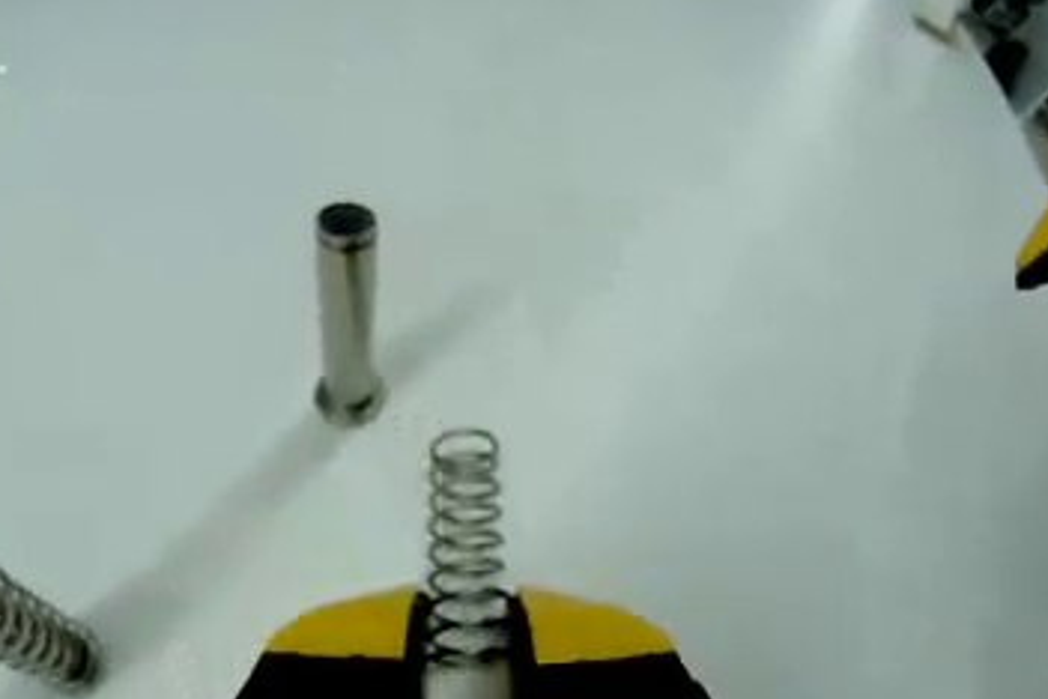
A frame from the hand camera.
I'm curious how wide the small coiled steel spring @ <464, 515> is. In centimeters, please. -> 1.7 cm wide.
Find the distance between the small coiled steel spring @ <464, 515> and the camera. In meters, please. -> Maybe 0.135 m.
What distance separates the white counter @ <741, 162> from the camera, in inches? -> Its depth is about 10.4 in.
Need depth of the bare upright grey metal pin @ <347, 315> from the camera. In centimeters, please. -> That's 12.5 cm.
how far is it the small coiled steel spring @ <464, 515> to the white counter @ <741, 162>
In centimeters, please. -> Around 21.4 cm.
